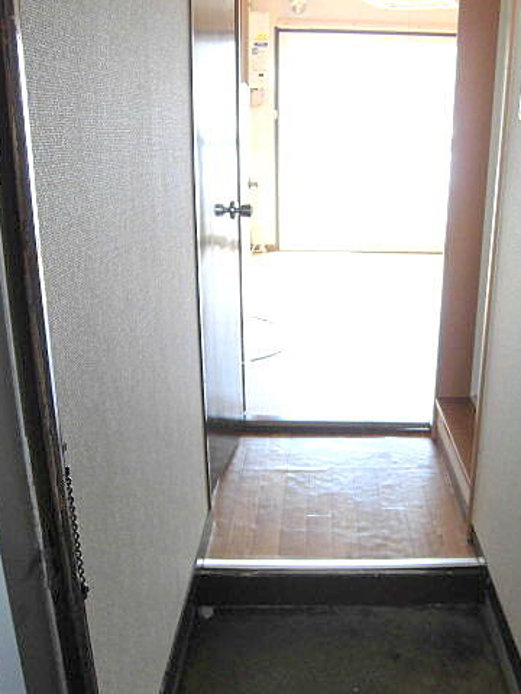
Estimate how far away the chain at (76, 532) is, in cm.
98.6
